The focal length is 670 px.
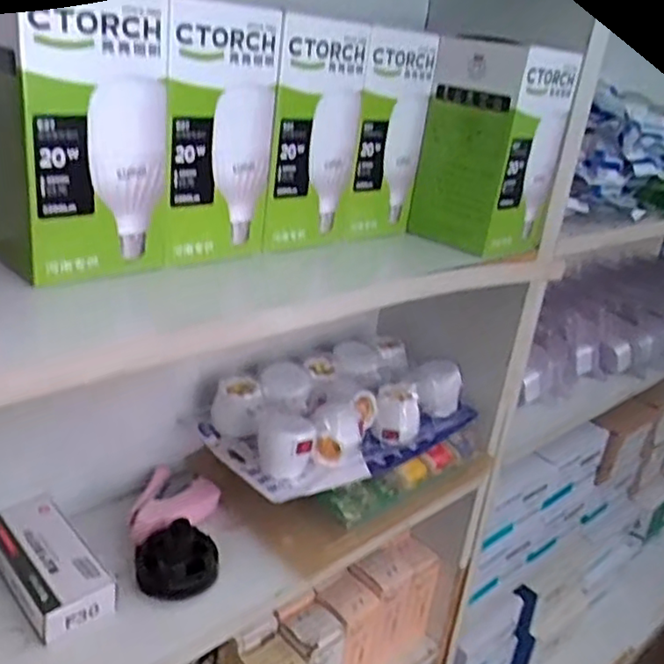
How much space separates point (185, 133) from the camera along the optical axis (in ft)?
1.49

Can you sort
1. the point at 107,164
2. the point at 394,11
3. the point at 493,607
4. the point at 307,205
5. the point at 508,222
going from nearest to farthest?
the point at 107,164, the point at 307,205, the point at 508,222, the point at 394,11, the point at 493,607

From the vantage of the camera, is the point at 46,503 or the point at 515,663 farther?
the point at 515,663

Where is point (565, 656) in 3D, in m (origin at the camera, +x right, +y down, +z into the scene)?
(0.406, 0.565, 1.170)

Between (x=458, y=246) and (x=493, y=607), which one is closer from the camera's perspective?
(x=458, y=246)

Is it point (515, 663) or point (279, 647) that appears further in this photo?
point (515, 663)

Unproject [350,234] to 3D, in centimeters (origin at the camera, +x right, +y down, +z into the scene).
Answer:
(1.7, -8.9, 61.2)

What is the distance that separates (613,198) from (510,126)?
31.8cm

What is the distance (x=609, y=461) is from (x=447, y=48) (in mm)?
782

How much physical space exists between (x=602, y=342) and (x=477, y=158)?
1.849 feet

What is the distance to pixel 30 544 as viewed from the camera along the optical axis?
54.3 cm

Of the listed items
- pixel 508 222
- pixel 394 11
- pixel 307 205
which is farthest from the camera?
pixel 394 11

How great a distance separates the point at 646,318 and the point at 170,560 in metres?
0.85

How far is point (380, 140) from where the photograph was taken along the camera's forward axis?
1.919 ft

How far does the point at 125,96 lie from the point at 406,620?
688 mm

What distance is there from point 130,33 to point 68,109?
0.193 feet

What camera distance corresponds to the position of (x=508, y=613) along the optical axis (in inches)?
43.51

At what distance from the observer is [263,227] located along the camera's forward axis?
1.750ft

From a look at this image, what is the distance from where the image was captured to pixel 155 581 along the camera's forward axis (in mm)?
530

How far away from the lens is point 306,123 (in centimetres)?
52.1

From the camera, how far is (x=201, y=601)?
557 mm

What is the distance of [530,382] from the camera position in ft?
3.00

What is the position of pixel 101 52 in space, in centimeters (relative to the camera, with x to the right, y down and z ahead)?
(-13.4, -16.3, 39.1)
